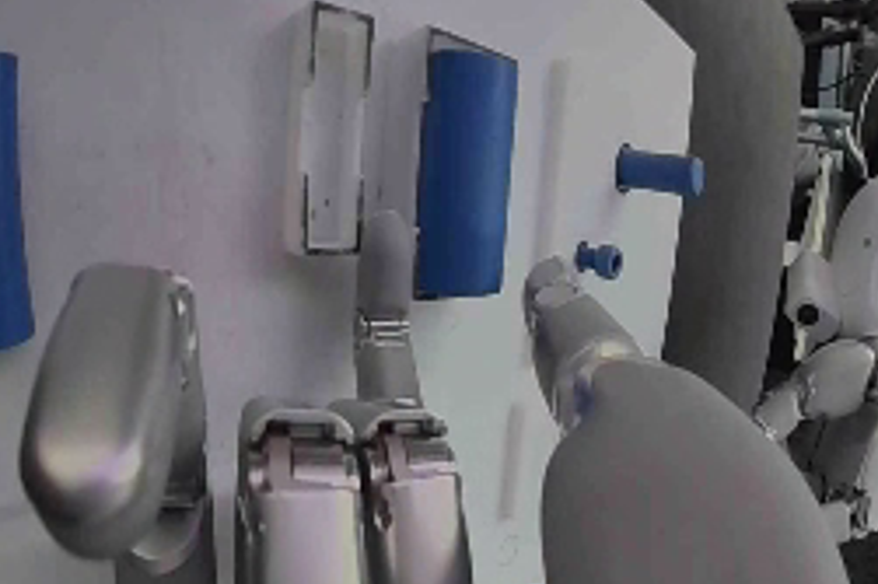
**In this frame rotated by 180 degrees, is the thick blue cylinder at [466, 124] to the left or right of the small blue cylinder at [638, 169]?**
right

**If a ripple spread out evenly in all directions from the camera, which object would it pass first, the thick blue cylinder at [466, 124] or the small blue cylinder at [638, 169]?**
the thick blue cylinder

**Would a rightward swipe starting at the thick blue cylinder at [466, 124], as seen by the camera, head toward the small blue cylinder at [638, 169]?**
yes

